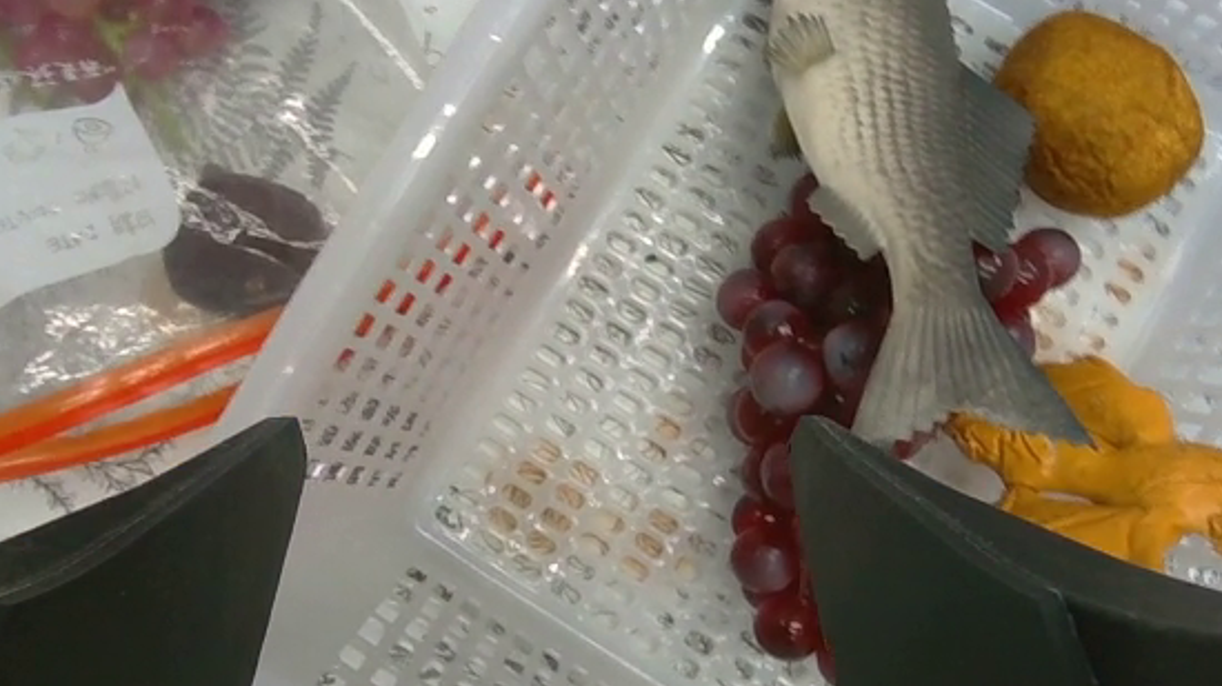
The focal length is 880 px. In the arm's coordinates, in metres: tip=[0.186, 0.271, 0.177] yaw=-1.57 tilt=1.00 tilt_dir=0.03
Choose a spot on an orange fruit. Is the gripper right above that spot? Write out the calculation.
Orange fruit: at (1107, 109)
Spot straight below the gripper: (571, 439)
Error right in the picture ≈ 0.166 m
Error up in the picture ≈ 0.100 m
Picture right, in the arm's axes = (cos(yaw), sin(yaw)) = (cos(-1.57), sin(-1.57)) = (0.001, -1.000)
Picture up, in the arm's axes = (-sin(yaw), cos(yaw)) = (1.000, 0.001)
Move = error right * picture right + error up * picture up = 0.166 * (0.001, -1.000) + 0.100 * (1.000, 0.001) = (0.100, -0.166) m
New position = tip + move = (0.186, 0.271) + (0.100, -0.166) = (0.286, 0.105) m
Distance to move = sqrt(0.100^2 + (-0.166)^2) = 0.194 m
Lined up (within 0.02 m)? 0.194 >= 0.02, so no
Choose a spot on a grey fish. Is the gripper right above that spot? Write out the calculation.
Grey fish: at (896, 145)
Spot straight below the gripper: (571, 439)
Error right in the picture ≈ 0.094 m
Error up in the picture ≈ 0.083 m
Picture right, in the arm's axes = (cos(yaw), sin(yaw)) = (cos(-1.57), sin(-1.57)) = (0.001, -1.000)
Picture up, in the arm's axes = (-sin(yaw), cos(yaw)) = (1.000, 0.001)
Move = error right * picture right + error up * picture up = 0.094 * (0.001, -1.000) + 0.083 * (1.000, 0.001) = (0.083, -0.094) m
New position = tip + move = (0.186, 0.271) + (0.083, -0.094) = (0.269, 0.177) m
Distance to move = sqrt(0.083^2 + (-0.094)^2) = 0.125 m
Lined up (within 0.02 m)? 0.125 >= 0.02, so no
